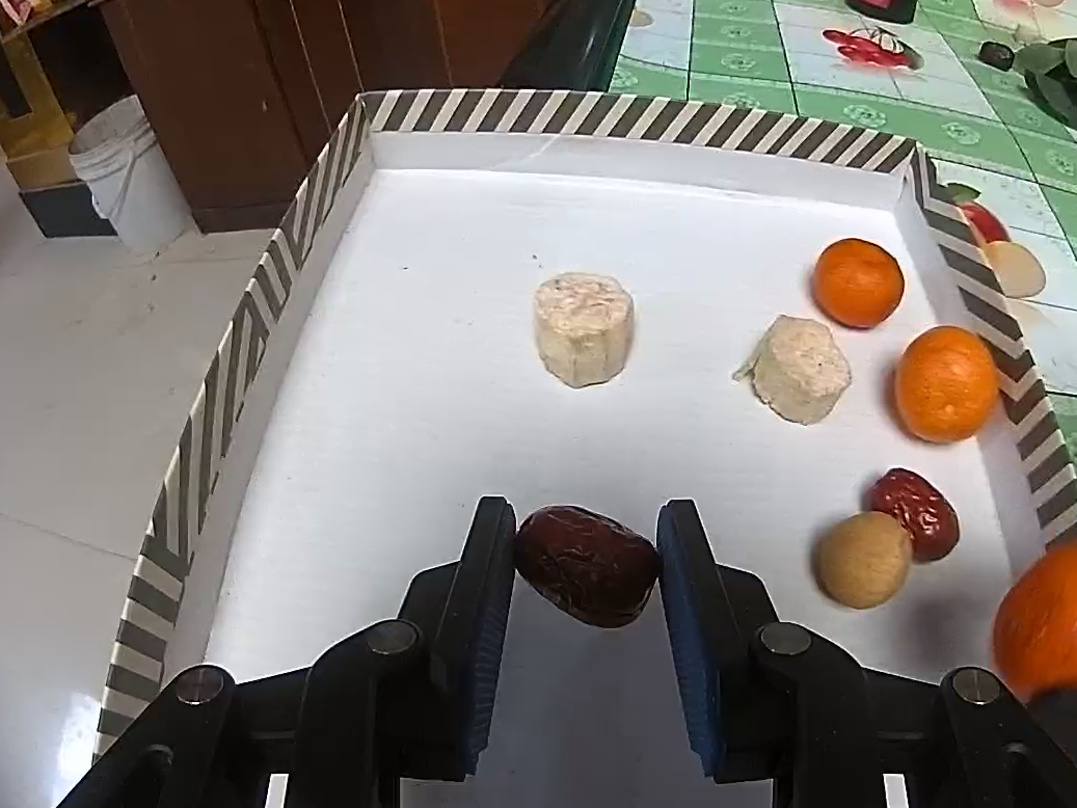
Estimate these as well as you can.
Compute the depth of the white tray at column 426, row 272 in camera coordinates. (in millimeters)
212

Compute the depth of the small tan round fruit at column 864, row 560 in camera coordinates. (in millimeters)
136

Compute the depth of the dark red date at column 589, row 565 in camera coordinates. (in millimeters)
112

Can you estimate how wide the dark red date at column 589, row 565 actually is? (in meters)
0.027

